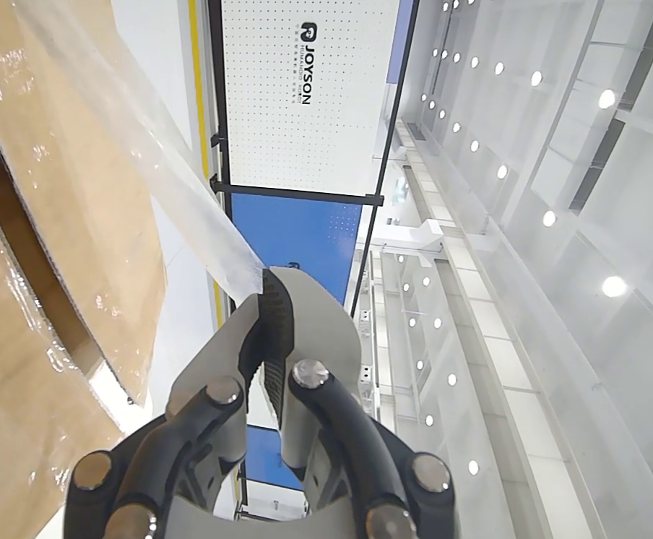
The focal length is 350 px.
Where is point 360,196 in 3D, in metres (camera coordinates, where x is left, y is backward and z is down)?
(-0.215, -2.402, -0.452)

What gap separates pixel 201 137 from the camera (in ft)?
6.758

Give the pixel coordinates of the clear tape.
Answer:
[165,170]

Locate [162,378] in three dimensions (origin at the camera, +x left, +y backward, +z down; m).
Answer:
(0.975, -1.977, 0.673)

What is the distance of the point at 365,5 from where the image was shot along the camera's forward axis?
182.9cm

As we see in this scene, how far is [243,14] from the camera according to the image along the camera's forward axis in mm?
1877

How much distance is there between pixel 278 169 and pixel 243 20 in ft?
2.828

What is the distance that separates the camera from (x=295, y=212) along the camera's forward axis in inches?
98.21

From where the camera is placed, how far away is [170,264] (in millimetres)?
1897

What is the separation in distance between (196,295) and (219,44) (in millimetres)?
1554

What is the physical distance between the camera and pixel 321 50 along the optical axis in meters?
1.959

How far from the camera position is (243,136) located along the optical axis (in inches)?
87.95

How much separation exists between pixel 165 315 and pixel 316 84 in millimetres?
1595

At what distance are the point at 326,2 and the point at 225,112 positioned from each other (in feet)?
2.711

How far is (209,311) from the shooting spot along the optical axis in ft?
8.407
